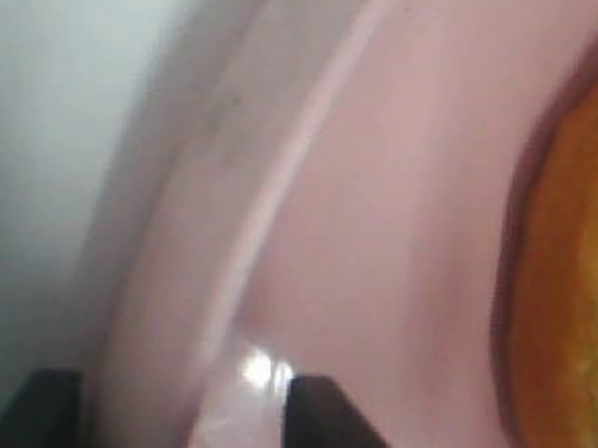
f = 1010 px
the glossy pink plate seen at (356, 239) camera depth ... 0.149 m
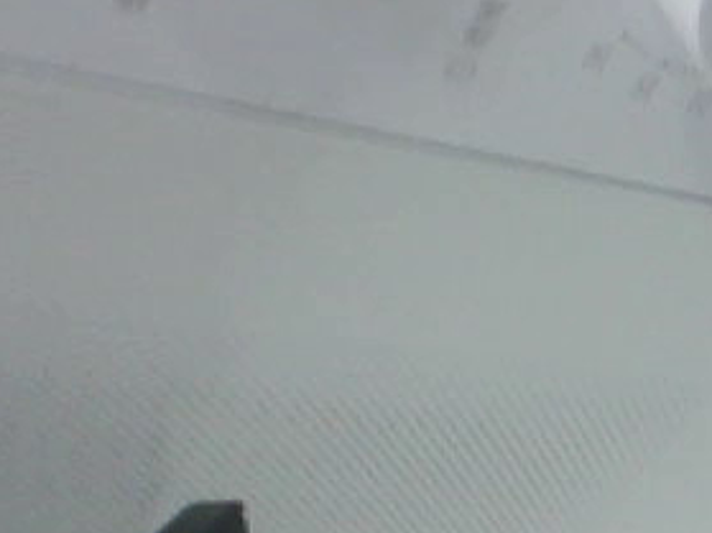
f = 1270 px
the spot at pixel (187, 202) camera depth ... 0.183 m
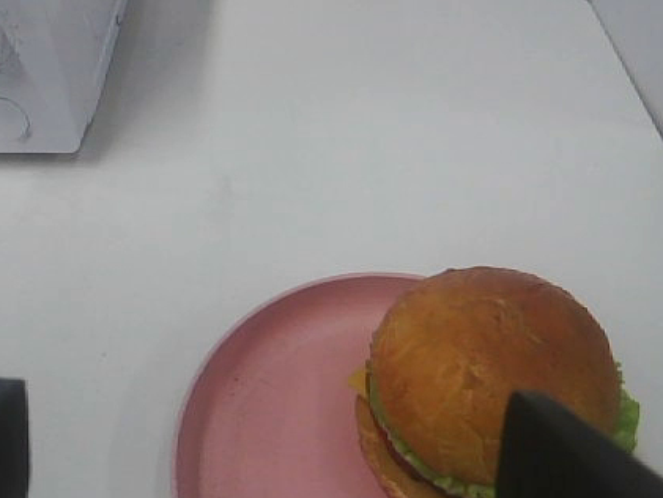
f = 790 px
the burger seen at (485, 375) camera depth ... 0.305 m
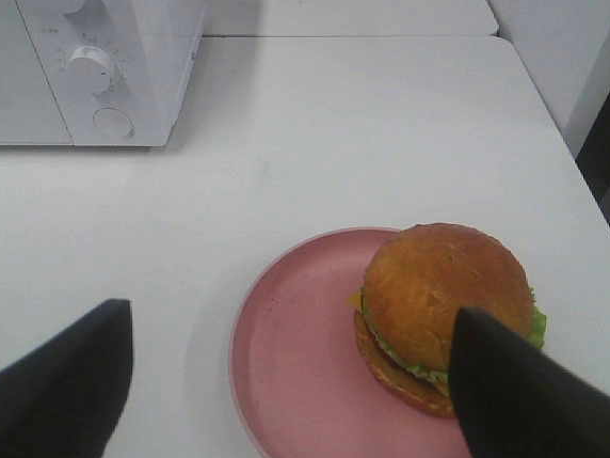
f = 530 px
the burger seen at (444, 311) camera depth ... 0.298 m
